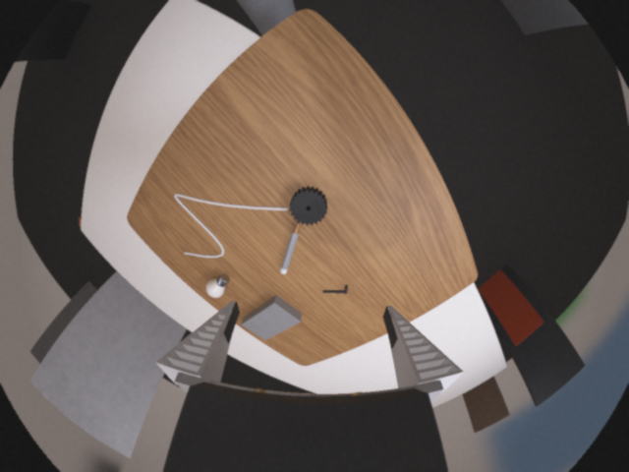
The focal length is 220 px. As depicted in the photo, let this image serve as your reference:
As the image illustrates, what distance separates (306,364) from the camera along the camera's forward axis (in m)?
0.46

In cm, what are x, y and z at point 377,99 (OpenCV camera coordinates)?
(7.3, -15.7, 20.7)

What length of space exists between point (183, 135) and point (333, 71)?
0.21 m

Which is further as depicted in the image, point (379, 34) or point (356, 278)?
point (379, 34)

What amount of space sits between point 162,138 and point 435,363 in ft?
1.22

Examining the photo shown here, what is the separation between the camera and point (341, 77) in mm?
197

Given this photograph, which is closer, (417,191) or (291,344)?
(417,191)

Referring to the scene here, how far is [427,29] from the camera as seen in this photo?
62.9 centimetres

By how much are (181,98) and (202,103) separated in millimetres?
40

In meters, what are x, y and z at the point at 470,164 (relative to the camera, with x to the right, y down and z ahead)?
(0.889, -0.406, 0.960)

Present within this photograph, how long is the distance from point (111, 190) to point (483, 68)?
1625 millimetres

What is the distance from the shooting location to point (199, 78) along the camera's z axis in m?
0.20

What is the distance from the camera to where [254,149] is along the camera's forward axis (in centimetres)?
24.1

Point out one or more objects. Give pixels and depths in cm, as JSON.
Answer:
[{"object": "hex key", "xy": [337, 291], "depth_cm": 33.4}, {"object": "gear", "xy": [306, 201], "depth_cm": 25.0}, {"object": "box", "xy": [271, 318], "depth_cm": 34.6}, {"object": "bulb", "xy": [217, 285], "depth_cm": 31.3}, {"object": "pencil", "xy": [290, 249], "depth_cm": 29.4}]

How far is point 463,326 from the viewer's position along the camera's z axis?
0.40 meters

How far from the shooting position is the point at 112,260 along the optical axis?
34.3cm

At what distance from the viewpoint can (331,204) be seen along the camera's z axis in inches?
10.66

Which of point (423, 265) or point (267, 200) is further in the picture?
point (423, 265)
